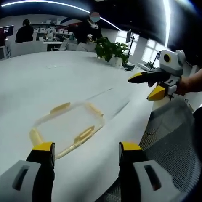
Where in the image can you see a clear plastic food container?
(68,126)

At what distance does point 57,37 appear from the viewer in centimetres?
346.9

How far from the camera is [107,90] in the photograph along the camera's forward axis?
0.415 metres

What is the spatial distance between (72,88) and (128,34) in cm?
253.2

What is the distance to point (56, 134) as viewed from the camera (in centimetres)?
17.5

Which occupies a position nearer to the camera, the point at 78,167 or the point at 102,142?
the point at 78,167

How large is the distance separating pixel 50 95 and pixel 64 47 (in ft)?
10.077

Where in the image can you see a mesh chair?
(169, 139)

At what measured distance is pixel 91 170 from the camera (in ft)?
0.450

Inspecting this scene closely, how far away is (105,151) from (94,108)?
0.461 feet

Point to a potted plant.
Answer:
(110, 52)

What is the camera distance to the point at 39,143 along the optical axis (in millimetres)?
140

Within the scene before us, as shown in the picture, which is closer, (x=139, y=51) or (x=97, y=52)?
(x=97, y=52)

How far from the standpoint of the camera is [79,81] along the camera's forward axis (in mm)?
404

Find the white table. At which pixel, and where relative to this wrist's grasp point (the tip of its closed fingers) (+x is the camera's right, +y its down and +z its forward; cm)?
(34, 84), offset (-25.4, -12.1, 16.3)

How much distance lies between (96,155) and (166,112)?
350 millimetres

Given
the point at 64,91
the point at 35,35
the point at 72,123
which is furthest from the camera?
the point at 35,35

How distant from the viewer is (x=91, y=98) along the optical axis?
1.069ft

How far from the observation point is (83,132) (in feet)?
0.567

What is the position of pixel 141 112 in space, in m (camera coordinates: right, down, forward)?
(0.180, 0.048, 0.362)

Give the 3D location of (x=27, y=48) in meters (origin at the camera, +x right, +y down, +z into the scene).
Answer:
(-0.815, -0.618, 0.610)
